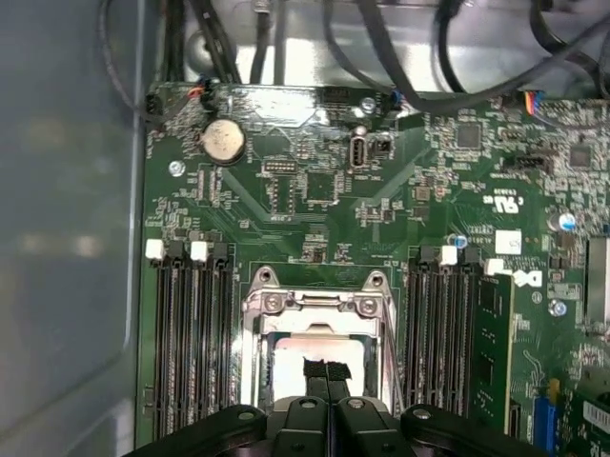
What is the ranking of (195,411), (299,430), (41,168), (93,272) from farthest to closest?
(195,411) > (93,272) > (41,168) > (299,430)

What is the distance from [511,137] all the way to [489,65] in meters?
0.05

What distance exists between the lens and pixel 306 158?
191mm

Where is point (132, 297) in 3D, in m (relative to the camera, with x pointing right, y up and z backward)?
(-0.084, -0.031, -0.184)

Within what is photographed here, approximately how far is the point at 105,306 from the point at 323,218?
0.353ft

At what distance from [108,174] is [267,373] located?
119 millimetres

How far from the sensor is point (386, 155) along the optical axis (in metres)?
0.19

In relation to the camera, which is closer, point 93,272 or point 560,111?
point 93,272

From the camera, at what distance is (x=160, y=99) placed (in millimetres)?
187

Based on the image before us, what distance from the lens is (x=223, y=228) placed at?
0.19 metres

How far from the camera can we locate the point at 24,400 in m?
0.12

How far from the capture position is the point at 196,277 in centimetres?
18.8

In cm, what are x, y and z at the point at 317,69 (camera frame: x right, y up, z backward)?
(0.8, 9.0, -20.5)

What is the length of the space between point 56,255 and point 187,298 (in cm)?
7.0

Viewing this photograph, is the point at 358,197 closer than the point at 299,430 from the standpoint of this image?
No

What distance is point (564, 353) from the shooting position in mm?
192

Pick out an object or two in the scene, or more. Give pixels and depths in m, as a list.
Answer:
- cpu (291,355): 0.182 m

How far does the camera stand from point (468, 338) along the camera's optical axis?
188mm
